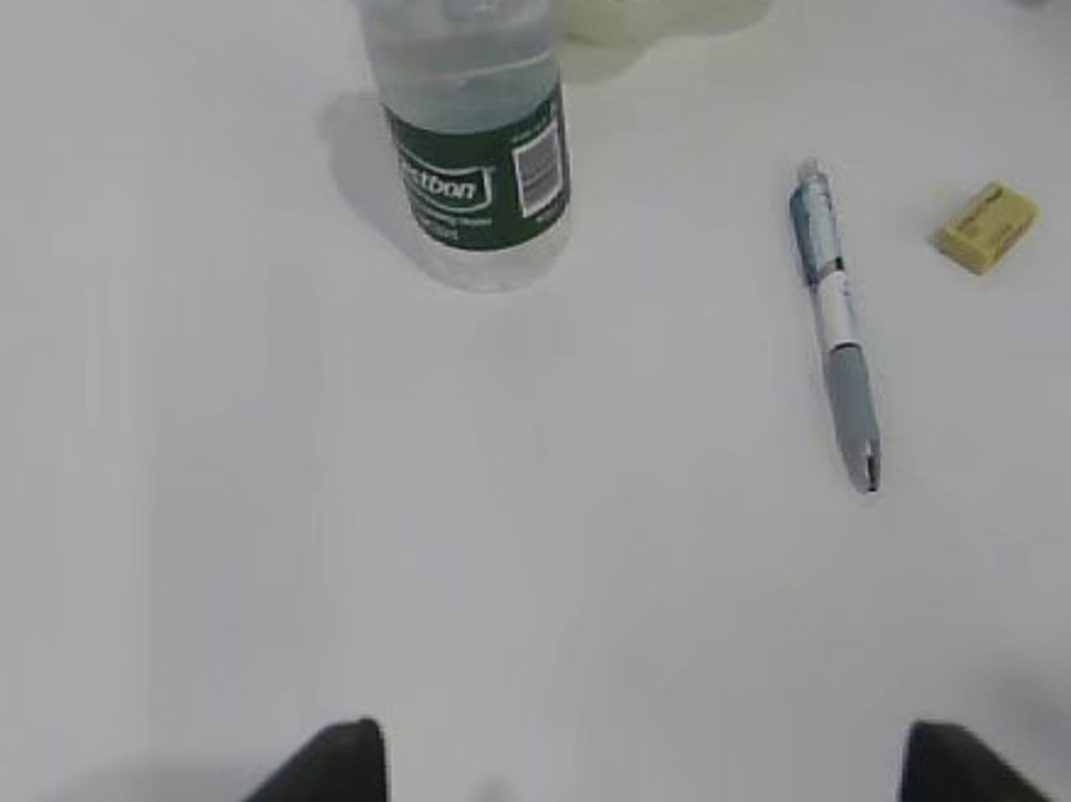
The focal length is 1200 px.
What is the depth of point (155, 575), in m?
0.38
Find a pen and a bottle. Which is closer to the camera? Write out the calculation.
Pen: pixel (847, 377), depth ≈ 39.8 cm
Bottle: pixel (456, 15), depth ≈ 34.7 cm
Depths: 34.7 < 39.8
Closer: bottle
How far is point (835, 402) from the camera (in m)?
0.40
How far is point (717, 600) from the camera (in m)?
0.36
